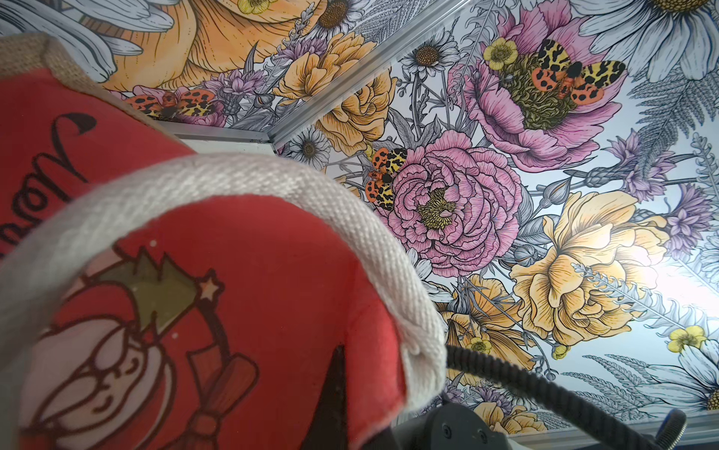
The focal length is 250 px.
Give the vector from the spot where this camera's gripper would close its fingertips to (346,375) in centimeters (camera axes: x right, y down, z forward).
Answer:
(-0.2, -0.5, -1.8)

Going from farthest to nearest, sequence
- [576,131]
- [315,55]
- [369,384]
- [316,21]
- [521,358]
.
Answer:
[521,358]
[576,131]
[315,55]
[316,21]
[369,384]

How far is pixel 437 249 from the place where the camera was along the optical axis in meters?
0.68

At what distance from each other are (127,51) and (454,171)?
61.4 centimetres

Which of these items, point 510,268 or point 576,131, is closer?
point 576,131

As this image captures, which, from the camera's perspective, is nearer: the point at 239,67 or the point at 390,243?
the point at 390,243

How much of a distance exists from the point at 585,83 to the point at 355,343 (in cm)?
71.0

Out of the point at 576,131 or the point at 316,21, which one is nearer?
the point at 316,21

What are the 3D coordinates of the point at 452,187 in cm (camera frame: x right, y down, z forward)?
(25.4, -7.2, 63.3)

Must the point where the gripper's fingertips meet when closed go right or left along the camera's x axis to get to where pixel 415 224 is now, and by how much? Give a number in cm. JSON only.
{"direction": "right", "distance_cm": 17.0}

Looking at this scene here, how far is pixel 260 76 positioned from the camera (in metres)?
0.45

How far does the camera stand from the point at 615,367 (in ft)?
2.01

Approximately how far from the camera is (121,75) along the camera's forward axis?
30.8 cm

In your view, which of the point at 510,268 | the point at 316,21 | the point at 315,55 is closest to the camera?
the point at 316,21

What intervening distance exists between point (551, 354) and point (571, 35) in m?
0.69

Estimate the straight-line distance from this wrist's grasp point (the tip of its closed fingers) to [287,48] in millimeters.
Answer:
467

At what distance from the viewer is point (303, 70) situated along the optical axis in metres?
0.51

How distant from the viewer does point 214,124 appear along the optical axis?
528 millimetres

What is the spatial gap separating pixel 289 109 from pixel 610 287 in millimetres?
860

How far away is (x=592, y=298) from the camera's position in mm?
594

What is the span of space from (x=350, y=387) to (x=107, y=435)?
76mm

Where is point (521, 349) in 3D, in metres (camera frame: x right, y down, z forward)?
(0.450, 0.327, 0.670)

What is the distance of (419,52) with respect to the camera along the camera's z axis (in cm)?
58.8

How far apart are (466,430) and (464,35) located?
665mm

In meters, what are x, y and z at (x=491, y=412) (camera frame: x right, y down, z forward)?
(0.405, 0.528, 0.731)

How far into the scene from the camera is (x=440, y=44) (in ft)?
1.88

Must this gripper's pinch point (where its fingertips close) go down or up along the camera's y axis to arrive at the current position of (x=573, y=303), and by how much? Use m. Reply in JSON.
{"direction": "down", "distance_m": 0.143}
